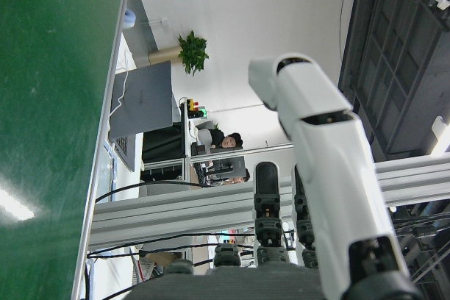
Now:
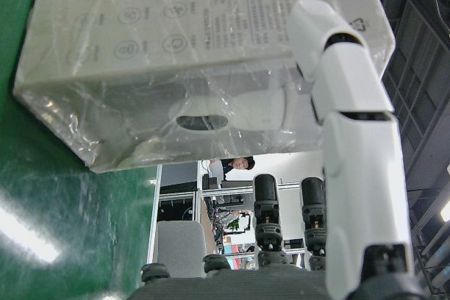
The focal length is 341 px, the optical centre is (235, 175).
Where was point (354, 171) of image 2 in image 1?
moved
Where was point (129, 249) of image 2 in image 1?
[81, 99]
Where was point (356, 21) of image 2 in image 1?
out of view
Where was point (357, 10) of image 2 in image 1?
out of view
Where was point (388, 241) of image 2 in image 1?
moved
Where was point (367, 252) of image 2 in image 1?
on the gripper
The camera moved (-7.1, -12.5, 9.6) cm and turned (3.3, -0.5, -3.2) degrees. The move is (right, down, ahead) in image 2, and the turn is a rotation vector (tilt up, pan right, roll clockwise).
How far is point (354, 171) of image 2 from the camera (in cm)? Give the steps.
Match in image 1: it moved, so can't triangulate
Estimated depth ≈ 8.3 cm
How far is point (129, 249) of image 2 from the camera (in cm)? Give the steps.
Match in image 1: (81, 99)
Lens distortion: small
With the camera's turn undone = (81, 99) rotated by (-3.3, 0.5, 3.2) degrees = (90, 111)
Disparity in y = 111 − 249 = -138 px
Pixels from centre = 111 − 175 = -64 px
Depth = (focal length × move down − pixels from centre × move ahead) ÷ disparity = (341 × (-12.5) − (-64) × 9.6) ÷ (-138) = (-4262.5 − (-614.4)) ÷ (-138) = -3648.1 ÷ (-138) = 26.4 cm
